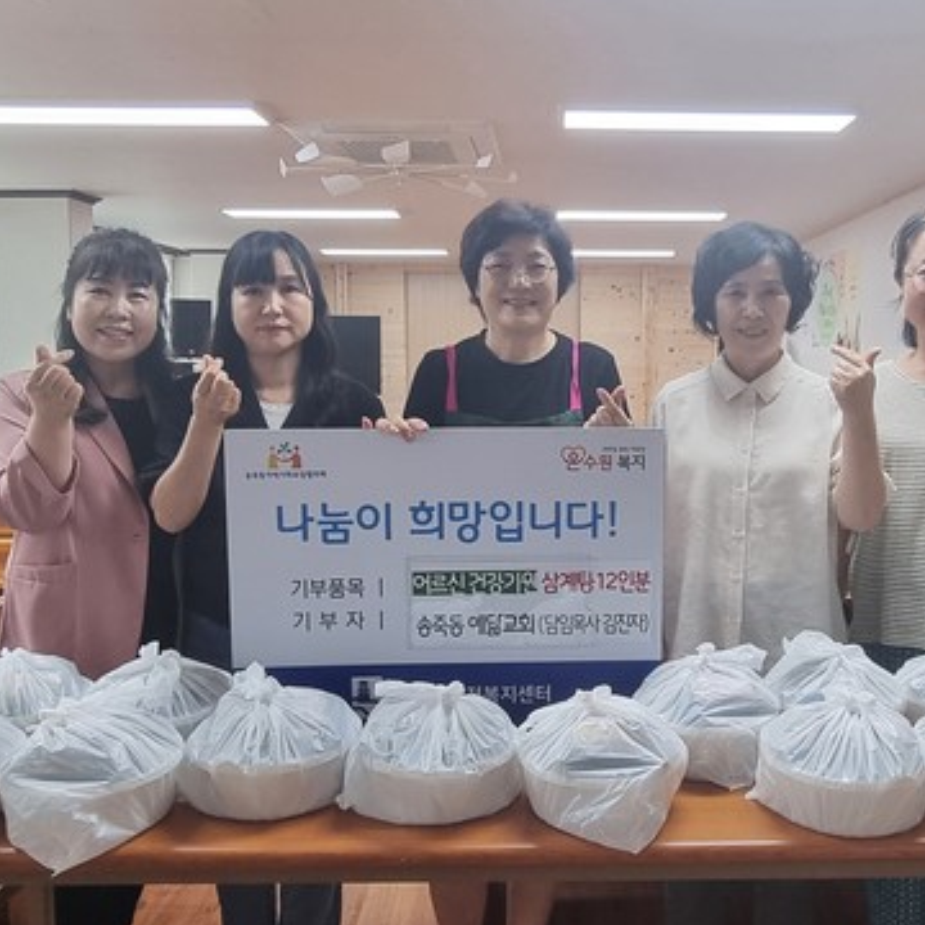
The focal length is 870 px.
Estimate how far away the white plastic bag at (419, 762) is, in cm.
114.5
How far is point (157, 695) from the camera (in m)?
1.296
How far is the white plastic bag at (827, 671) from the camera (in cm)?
134.1
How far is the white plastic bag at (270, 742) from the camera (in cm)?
114.4
